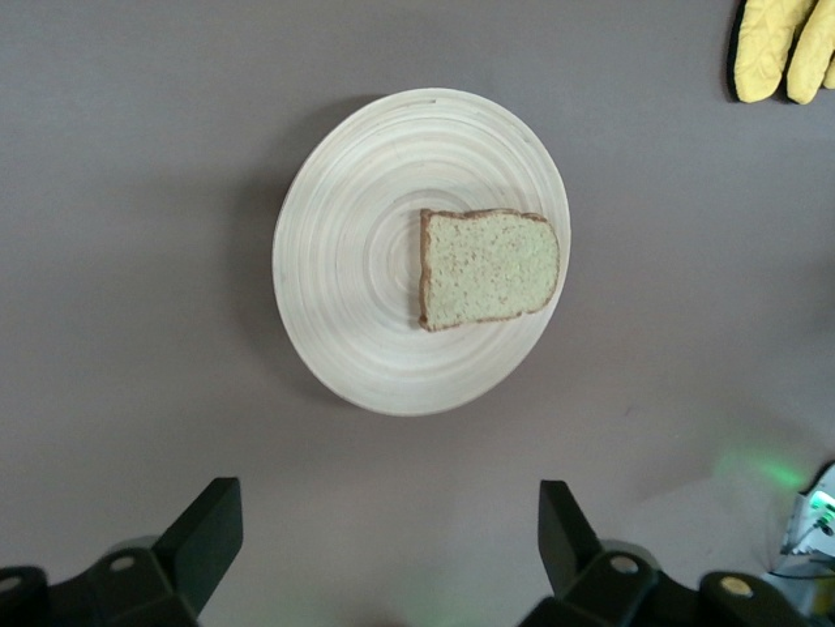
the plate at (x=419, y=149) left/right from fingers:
Right 8 millimetres
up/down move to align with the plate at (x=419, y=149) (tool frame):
Up 187 millimetres
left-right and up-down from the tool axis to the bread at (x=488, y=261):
Right 75 millimetres; up 89 millimetres
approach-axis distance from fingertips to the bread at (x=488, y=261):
344 millimetres
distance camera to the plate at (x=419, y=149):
447 millimetres
